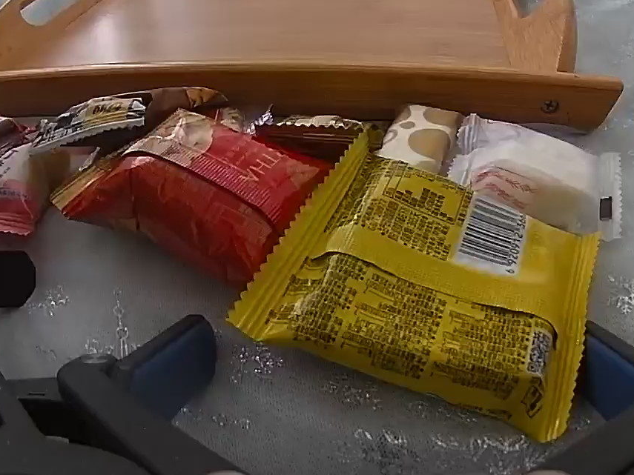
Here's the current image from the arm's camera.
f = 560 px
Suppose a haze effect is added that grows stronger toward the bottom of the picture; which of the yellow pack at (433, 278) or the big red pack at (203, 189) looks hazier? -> the yellow pack
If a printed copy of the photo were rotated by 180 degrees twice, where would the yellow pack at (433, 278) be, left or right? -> right
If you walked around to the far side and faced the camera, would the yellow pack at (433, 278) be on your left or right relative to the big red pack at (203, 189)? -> left
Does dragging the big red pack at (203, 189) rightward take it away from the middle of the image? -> no
